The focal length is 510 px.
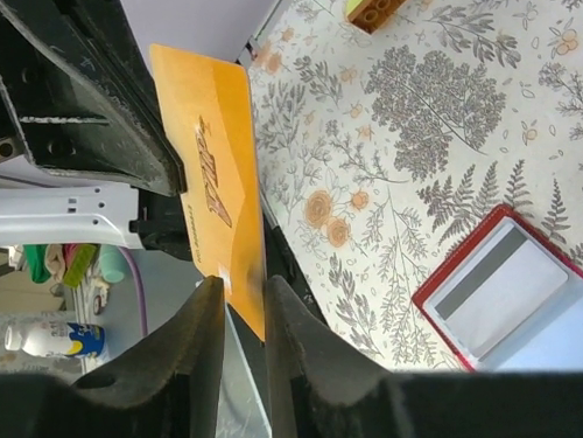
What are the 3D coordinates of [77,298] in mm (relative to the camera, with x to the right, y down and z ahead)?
(-452, 167, 1025)

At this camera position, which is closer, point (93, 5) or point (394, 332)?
point (93, 5)

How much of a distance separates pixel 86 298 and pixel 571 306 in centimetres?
88.8

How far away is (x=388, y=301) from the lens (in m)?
0.45

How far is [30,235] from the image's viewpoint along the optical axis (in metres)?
0.49

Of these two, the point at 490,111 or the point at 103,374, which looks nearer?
the point at 103,374

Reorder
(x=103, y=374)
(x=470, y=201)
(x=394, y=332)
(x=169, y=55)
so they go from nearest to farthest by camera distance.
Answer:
(x=103, y=374), (x=169, y=55), (x=470, y=201), (x=394, y=332)

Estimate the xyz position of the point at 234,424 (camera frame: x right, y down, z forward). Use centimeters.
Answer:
(-6.5, 23.2, 56.4)

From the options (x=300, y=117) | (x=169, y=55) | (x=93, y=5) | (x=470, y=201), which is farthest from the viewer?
(x=300, y=117)

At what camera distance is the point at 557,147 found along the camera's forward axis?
1.195 ft

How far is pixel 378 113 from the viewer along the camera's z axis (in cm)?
49.3

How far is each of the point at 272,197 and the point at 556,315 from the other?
33.2 cm

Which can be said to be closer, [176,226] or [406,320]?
[406,320]

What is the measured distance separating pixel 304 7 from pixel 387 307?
378 mm

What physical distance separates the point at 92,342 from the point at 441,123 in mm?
707

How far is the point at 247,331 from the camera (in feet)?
1.90

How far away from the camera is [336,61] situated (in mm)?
552

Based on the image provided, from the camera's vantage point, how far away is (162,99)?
6.20 inches

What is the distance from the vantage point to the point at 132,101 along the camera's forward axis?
0.554 feet

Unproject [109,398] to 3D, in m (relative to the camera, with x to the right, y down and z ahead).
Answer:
(-0.015, 0.014, 0.039)

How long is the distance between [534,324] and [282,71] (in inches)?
16.14

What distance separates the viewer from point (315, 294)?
0.51 meters

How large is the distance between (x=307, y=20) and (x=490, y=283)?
384mm
